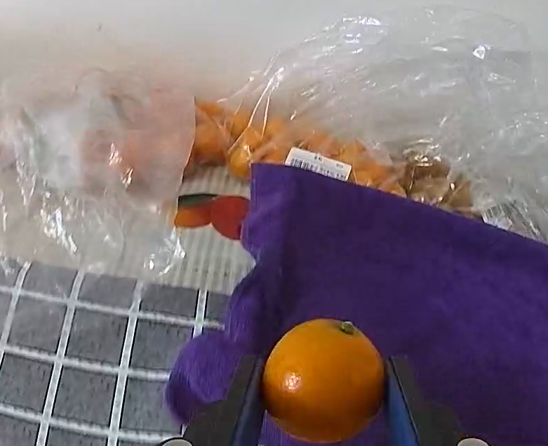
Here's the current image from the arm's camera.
The surface at <15, 0> is less than 20 cm from camera, true?
A: No
B: Yes
Answer: A
How far is it from the surface at <15, 0> over to the surface at <350, 399>?
A: 23.5 cm
B: 50.2 cm
C: 11.0 cm
D: 5.2 cm
Answer: B
whether the surface at <162, 145> is farther from the viewer than the surface at <128, 370>
A: No
B: Yes
Answer: B
depth check: the surface at <504, 90> vs the surface at <368, 440>, which is farther
A: the surface at <368, 440>
B: the surface at <504, 90>
Answer: B
Of the surface at <350, 399> and the surface at <236, 160>, which sits deeper in the scene?
A: the surface at <350, 399>
B: the surface at <236, 160>
Answer: B
